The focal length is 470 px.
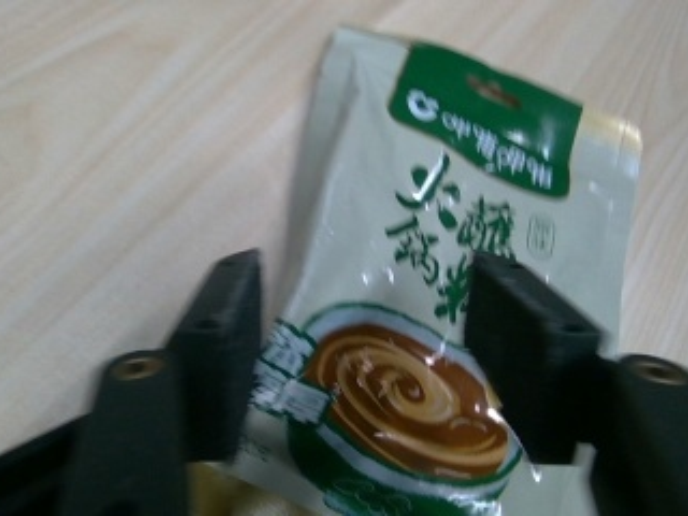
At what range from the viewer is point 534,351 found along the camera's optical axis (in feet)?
0.252

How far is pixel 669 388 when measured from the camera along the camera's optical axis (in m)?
0.063

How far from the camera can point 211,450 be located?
71 mm

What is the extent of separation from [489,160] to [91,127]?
139 mm

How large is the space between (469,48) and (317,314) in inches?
5.59

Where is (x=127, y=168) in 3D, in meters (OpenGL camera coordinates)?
(-0.072, 0.030, -0.152)

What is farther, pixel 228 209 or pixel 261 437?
pixel 228 209

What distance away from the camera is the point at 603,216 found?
0.575 ft

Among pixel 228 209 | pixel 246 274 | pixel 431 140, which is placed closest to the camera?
pixel 246 274

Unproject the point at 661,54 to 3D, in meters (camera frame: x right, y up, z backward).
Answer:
(0.148, 0.095, -0.223)

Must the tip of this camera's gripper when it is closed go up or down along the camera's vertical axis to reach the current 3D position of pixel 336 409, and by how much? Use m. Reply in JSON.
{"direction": "down", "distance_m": 0.030}

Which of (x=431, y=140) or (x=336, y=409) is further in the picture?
(x=431, y=140)

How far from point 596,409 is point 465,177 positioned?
0.114 m

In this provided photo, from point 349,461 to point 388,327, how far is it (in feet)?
0.123

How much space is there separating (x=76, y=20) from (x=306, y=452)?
0.573 ft

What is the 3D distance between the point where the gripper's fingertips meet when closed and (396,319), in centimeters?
2.5

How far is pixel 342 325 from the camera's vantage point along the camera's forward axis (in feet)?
0.426

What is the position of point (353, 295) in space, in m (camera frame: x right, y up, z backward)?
(0.003, -0.011, -0.136)

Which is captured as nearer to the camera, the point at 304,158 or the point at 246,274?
the point at 246,274

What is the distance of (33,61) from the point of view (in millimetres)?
161

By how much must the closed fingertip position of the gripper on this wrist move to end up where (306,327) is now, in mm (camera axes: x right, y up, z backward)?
(-15, -12, -15)

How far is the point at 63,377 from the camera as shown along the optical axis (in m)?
0.125

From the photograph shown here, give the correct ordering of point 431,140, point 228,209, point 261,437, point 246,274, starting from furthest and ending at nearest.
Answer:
point 431,140 → point 228,209 → point 261,437 → point 246,274

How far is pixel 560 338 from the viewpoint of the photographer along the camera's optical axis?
72 millimetres

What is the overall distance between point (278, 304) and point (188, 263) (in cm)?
3.4

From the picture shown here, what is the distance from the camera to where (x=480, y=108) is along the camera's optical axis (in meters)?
0.182

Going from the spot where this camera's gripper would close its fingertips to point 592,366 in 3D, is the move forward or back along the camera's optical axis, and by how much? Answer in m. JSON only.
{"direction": "back", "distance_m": 0.042}
